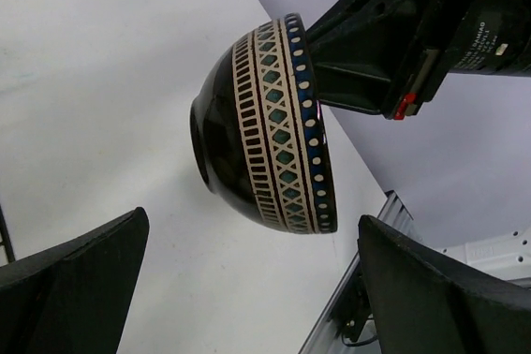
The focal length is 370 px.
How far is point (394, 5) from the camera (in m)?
0.191
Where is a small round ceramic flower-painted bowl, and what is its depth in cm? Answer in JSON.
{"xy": [258, 137], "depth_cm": 14.5}
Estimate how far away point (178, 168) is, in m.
0.522
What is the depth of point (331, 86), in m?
0.227
